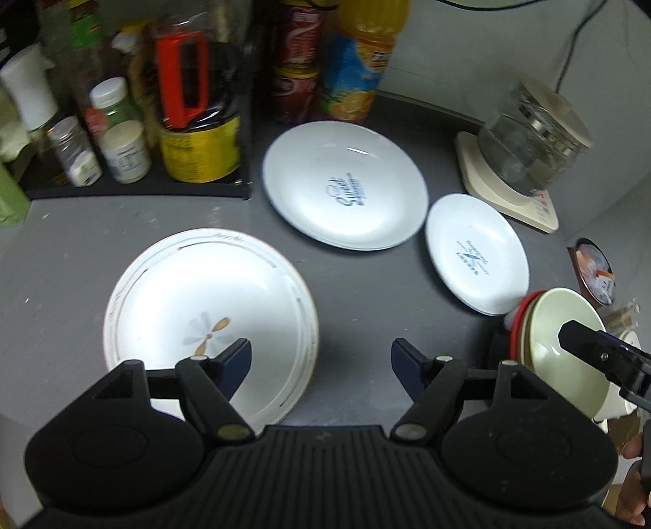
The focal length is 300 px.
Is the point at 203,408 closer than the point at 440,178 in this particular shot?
Yes

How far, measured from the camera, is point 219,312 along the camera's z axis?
27.8cm

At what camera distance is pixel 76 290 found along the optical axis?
0.843ft

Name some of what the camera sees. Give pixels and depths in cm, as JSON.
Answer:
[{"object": "flower-patterned plate", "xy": [203, 309], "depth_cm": 27.5}]

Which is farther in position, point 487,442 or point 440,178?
point 440,178

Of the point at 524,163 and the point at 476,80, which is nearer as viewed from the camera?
the point at 524,163

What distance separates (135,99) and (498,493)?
37.9cm

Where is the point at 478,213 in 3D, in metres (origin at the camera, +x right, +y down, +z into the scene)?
(0.222, -0.081, 0.388)

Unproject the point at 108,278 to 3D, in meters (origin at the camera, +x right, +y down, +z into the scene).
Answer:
(-0.233, 0.008, 0.272)

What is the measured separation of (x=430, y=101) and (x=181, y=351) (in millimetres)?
521

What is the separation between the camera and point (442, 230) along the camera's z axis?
367 millimetres

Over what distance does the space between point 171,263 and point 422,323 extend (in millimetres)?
274

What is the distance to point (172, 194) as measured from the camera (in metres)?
0.327

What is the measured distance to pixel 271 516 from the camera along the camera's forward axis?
0.036 metres

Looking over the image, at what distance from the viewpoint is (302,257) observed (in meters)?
0.329

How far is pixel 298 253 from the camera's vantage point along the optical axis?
1.082 ft

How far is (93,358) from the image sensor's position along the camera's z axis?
236 mm

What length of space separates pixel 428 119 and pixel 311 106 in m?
0.216
